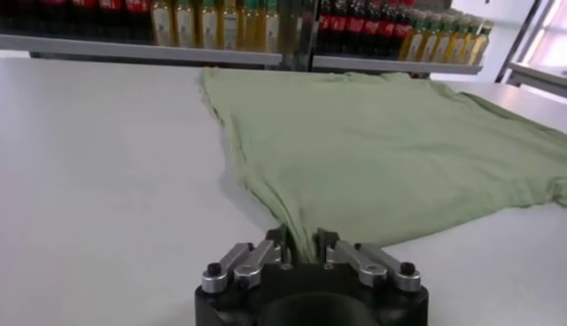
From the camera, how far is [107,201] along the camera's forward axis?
9.95 inches

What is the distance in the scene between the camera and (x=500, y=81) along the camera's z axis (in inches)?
51.30

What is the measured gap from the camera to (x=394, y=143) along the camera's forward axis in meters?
0.405

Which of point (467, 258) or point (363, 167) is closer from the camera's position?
point (467, 258)

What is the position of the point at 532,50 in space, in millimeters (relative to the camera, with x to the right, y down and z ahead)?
(1960, -921, 2287)

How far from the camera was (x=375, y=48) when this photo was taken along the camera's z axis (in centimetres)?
118.8

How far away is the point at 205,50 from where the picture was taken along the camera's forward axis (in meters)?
0.980

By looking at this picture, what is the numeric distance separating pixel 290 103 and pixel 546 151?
0.412 metres

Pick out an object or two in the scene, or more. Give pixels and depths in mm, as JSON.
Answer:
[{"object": "green fabric", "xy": [390, 143], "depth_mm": 403}]

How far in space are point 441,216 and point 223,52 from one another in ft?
3.003

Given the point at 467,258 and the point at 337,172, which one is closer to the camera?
the point at 467,258

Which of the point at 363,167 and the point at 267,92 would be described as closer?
the point at 363,167

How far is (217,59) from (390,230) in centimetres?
92.5

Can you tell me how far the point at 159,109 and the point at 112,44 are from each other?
663 mm

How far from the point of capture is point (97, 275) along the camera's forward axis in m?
0.195

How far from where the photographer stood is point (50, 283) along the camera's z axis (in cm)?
18.6

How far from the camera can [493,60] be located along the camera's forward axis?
2.017 m

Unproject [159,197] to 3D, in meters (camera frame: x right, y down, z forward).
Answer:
(-0.113, 0.027, 0.267)
